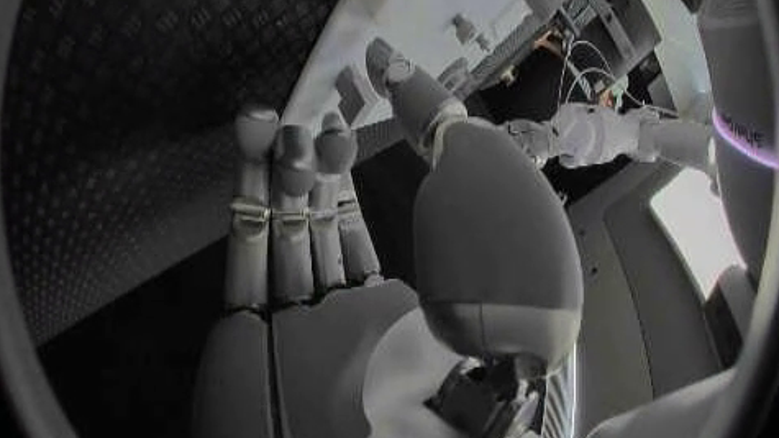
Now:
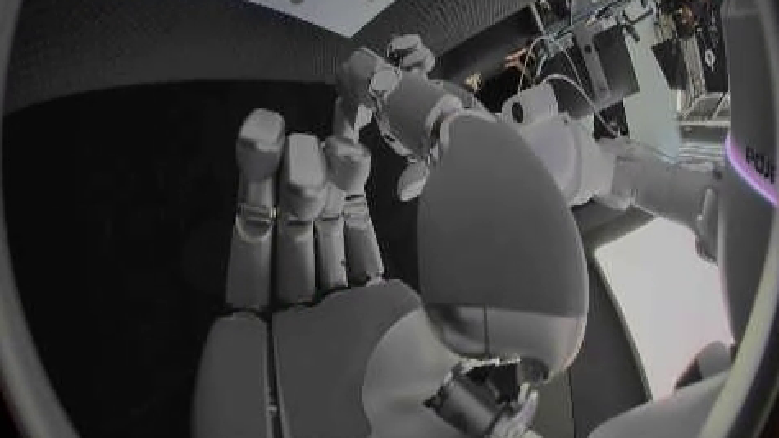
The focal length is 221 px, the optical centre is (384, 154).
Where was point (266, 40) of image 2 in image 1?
[392, 130]
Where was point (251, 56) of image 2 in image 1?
[378, 143]
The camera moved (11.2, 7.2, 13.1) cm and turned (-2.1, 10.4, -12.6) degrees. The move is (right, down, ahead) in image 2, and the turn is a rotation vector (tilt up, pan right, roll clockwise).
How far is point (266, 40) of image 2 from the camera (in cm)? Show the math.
Same point in image 1: (392, 130)
Lens distortion: too large to triangulate
Estimated depth ≈ 26.1 cm
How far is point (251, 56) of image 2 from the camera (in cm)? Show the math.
Same point in image 1: (378, 143)
Lens distortion: too large to triangulate
Estimated depth ≈ 27.5 cm
